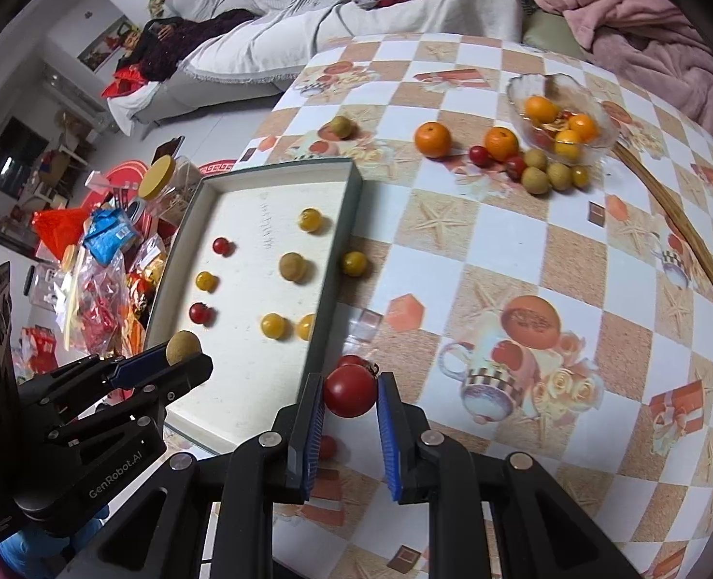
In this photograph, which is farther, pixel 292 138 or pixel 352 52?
pixel 352 52

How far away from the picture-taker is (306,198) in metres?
0.302

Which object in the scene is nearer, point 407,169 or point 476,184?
point 476,184

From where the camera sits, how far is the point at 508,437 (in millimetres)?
182

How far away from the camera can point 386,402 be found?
0.303 feet

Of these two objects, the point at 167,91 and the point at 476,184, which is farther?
the point at 167,91

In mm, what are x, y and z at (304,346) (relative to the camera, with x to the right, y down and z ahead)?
(-45, 49, 249)

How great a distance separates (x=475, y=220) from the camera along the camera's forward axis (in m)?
0.245

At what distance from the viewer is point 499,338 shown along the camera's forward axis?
0.683 ft

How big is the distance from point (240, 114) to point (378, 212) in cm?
164.5

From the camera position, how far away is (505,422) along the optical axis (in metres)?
0.187

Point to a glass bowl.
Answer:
(516, 92)

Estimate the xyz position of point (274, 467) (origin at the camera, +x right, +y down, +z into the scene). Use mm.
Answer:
(-21, 45, 64)

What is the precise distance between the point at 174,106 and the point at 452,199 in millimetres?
2054

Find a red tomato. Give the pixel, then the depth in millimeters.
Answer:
(350, 390), 107 millimeters

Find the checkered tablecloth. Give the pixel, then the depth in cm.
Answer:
[574, 268], 20.4 cm

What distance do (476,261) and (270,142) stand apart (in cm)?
30.9

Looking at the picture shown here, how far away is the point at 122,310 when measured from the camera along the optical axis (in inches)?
18.55

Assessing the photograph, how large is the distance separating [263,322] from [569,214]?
0.298 meters

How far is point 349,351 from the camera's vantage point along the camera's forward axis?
9.48 inches
